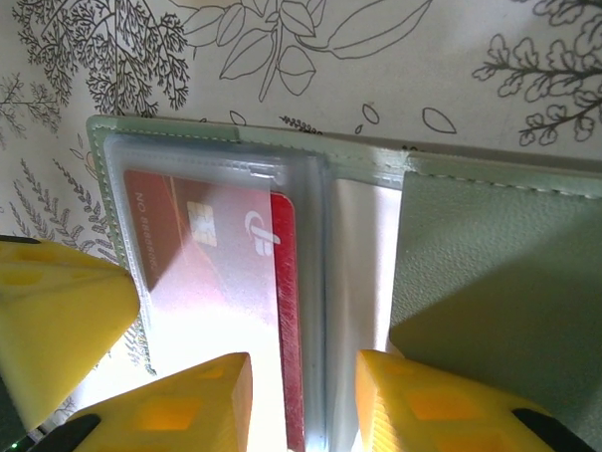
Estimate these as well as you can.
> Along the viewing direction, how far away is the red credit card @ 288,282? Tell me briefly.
The red credit card @ 288,282 sits about 101 mm away.
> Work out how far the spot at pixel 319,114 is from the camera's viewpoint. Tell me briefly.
Looks like 83 mm.
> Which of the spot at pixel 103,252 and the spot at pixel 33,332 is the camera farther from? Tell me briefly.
I'd go with the spot at pixel 103,252.
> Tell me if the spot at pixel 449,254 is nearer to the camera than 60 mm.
No.
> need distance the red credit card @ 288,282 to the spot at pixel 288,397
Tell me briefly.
Somewhere around 43 mm.
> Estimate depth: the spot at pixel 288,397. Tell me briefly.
Maybe 121 mm.
